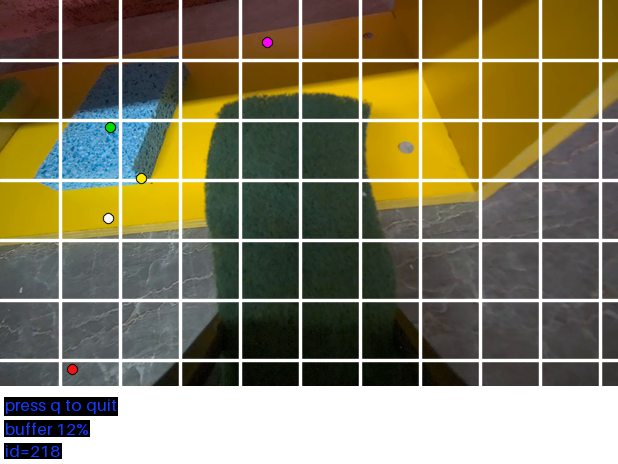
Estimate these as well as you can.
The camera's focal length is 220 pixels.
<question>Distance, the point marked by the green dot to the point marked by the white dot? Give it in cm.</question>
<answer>6.7 centimeters</answer>
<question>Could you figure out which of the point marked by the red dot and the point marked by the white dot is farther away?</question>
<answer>The point marked by the white dot</answer>
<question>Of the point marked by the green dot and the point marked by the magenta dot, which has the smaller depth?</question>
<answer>The point marked by the green dot</answer>
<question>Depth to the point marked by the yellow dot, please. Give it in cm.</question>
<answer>15.3 centimeters</answer>
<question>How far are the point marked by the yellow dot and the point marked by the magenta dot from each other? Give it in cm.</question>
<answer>16.9 centimeters</answer>
